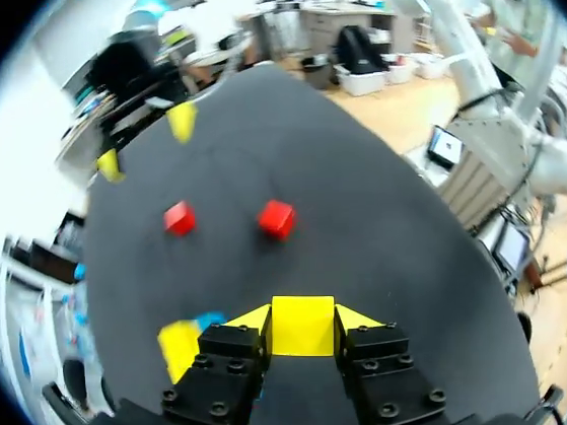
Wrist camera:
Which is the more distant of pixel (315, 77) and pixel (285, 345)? pixel (315, 77)
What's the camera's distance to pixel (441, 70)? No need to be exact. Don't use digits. one thousand five hundred fifty-eight millimetres
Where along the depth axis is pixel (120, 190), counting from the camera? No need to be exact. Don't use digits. four hundred seven millimetres
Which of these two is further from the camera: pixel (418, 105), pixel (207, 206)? pixel (418, 105)
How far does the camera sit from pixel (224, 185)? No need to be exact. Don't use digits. three hundred twenty-eight millimetres
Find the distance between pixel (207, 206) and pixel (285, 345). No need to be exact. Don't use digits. two hundred sixty-one millimetres
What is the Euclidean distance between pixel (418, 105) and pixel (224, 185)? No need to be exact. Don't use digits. one thousand eight hundred sixty-nine millimetres
